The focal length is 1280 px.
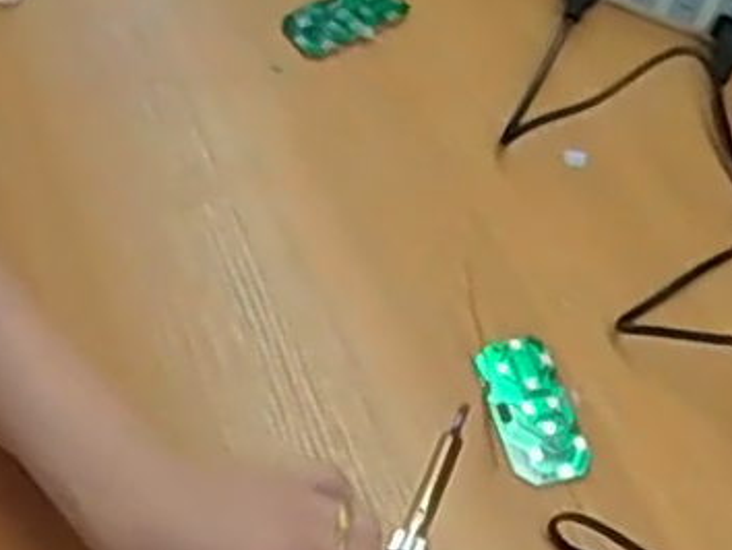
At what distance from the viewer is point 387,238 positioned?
2.164 feet

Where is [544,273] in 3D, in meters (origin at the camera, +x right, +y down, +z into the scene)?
(0.091, -0.001, 0.661)

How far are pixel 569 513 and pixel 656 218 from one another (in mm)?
182

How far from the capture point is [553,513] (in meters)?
0.58

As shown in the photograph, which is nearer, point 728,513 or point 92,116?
point 728,513

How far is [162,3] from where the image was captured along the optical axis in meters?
0.74

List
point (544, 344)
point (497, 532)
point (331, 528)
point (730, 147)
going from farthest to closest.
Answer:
point (730, 147) > point (544, 344) > point (497, 532) > point (331, 528)

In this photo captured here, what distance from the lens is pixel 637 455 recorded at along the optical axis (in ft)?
2.01

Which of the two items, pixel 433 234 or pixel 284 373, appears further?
pixel 433 234

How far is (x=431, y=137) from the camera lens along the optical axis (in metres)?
0.70

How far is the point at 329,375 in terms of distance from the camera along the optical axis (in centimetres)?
60.5

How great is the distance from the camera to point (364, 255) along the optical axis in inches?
25.70

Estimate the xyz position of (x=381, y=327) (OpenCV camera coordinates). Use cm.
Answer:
(0.7, 2.6, 63.0)

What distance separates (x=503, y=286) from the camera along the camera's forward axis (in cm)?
65.3

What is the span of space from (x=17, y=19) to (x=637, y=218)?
36.4cm

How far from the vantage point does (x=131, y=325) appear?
58.6cm

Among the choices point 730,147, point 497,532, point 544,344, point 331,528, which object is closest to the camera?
point 331,528

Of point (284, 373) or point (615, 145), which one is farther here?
point (615, 145)

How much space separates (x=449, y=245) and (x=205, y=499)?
0.717 feet

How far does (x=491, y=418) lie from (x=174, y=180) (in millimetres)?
200

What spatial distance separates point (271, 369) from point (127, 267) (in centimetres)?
8.5

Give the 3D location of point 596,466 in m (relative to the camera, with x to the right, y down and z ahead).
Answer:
(0.108, 0.089, 0.609)

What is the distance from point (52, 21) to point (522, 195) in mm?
283
